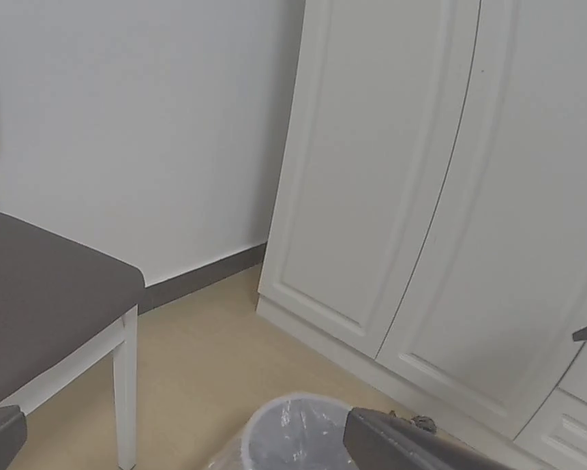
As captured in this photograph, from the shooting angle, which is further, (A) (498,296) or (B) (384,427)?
(A) (498,296)

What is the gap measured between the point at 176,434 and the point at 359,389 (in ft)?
1.652

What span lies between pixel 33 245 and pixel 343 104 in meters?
0.711

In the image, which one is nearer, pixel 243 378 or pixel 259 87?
pixel 243 378

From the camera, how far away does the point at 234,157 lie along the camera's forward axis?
1.087 m

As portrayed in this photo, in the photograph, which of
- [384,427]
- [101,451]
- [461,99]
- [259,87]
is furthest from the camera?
[259,87]

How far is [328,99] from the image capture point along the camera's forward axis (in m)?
0.829

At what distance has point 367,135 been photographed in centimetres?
80.5

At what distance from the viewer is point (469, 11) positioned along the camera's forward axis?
627 mm

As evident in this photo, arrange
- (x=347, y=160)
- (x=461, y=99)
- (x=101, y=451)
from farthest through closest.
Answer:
1. (x=347, y=160)
2. (x=461, y=99)
3. (x=101, y=451)

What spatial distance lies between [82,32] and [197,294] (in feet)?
2.845

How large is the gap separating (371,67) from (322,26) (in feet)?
0.529

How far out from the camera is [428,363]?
2.774ft

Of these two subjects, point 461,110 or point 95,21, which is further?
point 461,110

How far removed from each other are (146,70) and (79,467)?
2.817 feet

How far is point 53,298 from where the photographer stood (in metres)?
0.307

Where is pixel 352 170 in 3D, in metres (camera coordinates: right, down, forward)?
(0.140, -0.148, 0.846)

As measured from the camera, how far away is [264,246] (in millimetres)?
1435

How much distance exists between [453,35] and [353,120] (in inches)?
11.10

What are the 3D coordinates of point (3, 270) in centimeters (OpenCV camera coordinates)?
(-33.4, 4.3, 31.6)

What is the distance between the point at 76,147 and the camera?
0.629 meters

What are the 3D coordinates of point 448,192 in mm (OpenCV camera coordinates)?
(327, -87, 742)

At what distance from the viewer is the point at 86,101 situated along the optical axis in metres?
0.611
